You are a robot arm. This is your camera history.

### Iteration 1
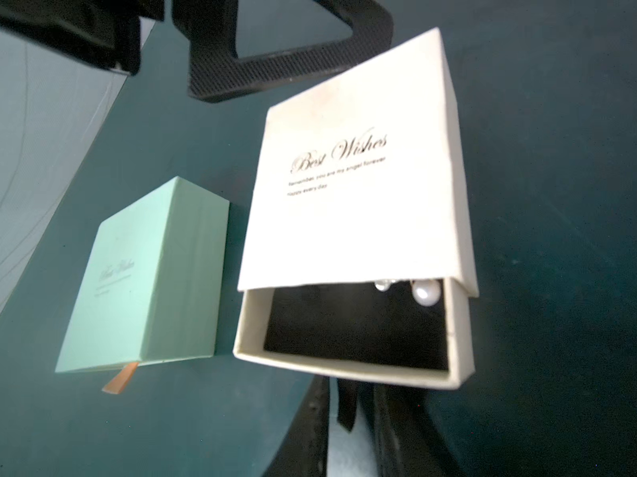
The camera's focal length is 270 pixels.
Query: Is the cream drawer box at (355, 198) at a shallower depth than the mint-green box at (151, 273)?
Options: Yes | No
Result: Yes
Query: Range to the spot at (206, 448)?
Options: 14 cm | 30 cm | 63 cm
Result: 14 cm
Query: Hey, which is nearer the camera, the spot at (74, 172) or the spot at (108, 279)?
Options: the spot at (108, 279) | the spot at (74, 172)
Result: the spot at (108, 279)
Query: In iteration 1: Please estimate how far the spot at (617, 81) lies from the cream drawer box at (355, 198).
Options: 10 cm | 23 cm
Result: 10 cm

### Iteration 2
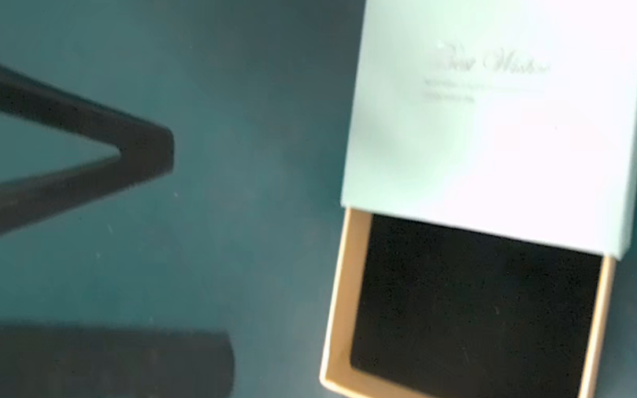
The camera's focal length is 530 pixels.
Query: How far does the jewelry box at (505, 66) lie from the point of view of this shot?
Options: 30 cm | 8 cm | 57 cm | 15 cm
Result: 15 cm
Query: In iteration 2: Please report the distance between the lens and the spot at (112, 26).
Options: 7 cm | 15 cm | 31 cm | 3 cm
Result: 31 cm

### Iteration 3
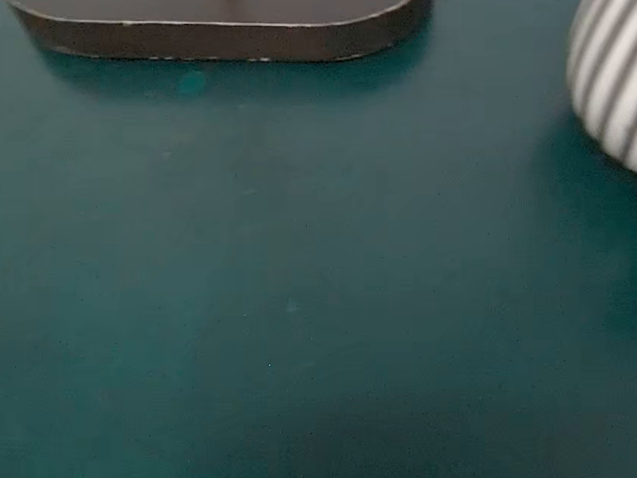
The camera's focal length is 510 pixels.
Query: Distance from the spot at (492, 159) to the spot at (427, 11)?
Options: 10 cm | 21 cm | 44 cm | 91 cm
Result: 10 cm
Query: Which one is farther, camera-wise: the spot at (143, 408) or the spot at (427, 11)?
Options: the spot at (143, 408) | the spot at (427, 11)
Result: the spot at (427, 11)
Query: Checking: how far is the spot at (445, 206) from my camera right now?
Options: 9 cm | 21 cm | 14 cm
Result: 21 cm
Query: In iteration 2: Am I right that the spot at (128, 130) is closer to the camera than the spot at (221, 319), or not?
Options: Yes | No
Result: Yes
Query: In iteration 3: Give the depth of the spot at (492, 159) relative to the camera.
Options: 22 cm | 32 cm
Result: 22 cm
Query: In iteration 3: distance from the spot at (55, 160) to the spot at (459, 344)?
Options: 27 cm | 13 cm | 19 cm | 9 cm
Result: 19 cm
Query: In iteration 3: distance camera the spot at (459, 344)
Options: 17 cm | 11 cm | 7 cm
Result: 17 cm
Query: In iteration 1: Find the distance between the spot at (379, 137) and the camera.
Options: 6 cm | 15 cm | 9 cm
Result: 9 cm
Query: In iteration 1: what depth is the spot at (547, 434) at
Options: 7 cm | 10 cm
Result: 7 cm
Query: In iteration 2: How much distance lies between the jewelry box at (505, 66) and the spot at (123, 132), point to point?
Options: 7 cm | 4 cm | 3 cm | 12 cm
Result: 12 cm
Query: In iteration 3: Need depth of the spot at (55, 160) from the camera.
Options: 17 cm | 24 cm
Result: 24 cm
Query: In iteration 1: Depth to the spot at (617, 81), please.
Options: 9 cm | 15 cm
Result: 9 cm
